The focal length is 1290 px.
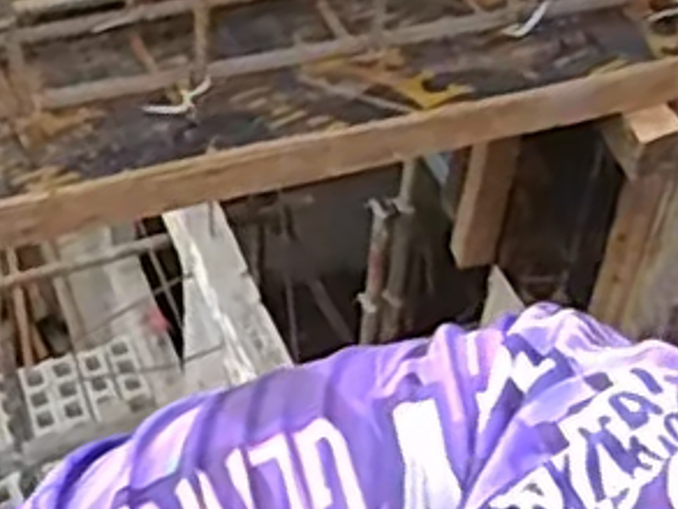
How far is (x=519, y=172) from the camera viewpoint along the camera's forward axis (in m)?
1.729

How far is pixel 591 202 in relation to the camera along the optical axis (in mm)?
1625

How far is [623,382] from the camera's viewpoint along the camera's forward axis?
30.8cm

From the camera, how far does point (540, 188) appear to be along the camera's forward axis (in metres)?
1.712

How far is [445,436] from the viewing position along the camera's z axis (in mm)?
311

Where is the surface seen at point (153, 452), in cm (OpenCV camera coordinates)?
(-4.4, 4.7, 30.3)

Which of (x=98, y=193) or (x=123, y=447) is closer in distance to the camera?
(x=123, y=447)

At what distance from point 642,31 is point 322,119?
1.114 ft

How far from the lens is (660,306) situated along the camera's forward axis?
56.98 inches

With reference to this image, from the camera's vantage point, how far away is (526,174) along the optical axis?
1718 mm

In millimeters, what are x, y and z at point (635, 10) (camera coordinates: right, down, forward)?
(281, -232, 1249)

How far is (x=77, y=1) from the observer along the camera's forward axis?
3.764 ft

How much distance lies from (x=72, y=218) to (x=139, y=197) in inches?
2.27

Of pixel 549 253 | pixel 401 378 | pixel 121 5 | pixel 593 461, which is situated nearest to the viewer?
pixel 593 461

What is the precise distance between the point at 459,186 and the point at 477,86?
2.201 feet

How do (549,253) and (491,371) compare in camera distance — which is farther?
(549,253)

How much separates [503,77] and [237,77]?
24.2cm

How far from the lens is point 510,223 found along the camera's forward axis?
5.943 feet

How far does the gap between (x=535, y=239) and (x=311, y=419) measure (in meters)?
1.485

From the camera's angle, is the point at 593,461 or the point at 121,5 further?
the point at 121,5

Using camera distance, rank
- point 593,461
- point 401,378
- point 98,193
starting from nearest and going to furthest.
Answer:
point 593,461, point 401,378, point 98,193

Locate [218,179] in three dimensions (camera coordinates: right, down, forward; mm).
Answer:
(-102, -63, 1082)

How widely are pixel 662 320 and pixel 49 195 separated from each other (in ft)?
2.411
